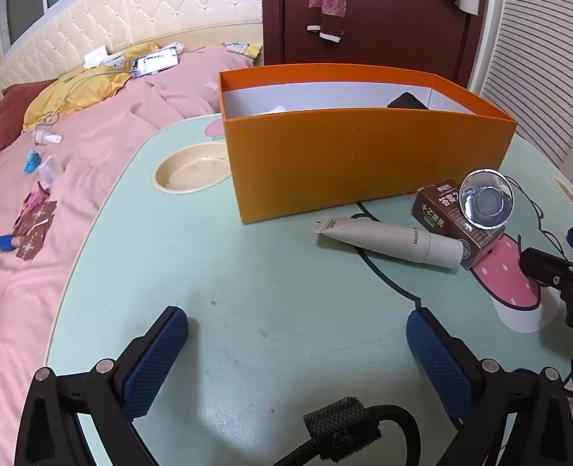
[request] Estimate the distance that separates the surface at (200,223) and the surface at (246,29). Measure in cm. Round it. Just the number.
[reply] 89
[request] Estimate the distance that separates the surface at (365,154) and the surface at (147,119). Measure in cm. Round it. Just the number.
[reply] 42
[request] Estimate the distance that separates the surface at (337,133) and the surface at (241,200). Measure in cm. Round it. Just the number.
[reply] 6
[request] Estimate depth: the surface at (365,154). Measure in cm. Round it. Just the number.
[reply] 14
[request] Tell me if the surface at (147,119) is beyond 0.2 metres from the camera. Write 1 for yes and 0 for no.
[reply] 1
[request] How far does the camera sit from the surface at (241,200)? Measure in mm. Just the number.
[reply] 144
